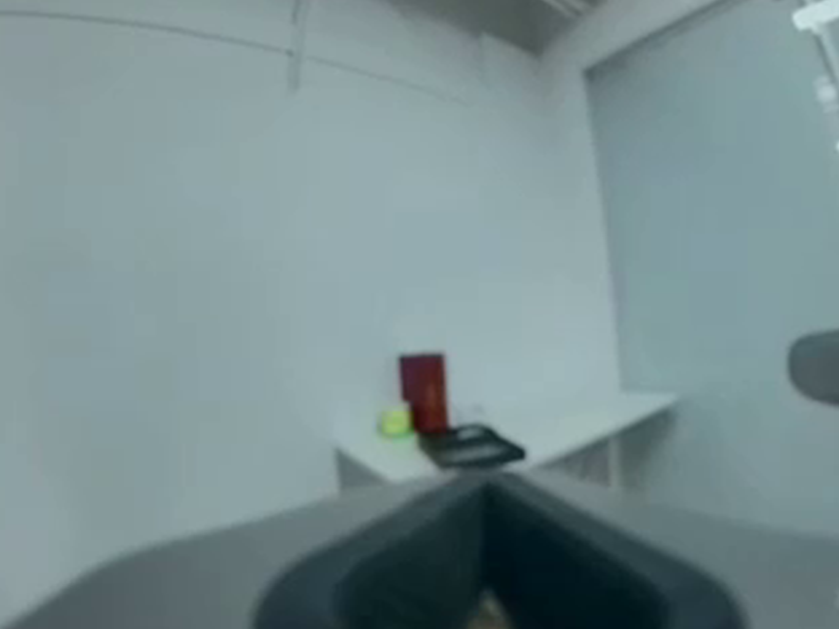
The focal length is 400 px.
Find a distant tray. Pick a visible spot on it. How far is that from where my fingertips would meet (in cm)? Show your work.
Where the fingertips would meet: at (509, 457), depth ~ 11.0 cm
Distant tray: at (474, 447), depth ~ 104.0 cm
Forward = object depth - fingertip depth = 104.0 - 11.0 = 93.0 cm
Right of the fingertips ~ -2.7 cm
Down from the fingertips ~ 42.2 cm
Straight-line distance = sqrt(forward**2 + right**2 + down**2) = sqrt(93.0**2 + (-2.7)**2 + 42.2**2) = 102.2 cm
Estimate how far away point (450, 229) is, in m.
1.640
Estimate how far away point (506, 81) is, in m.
2.001
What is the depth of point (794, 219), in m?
1.233
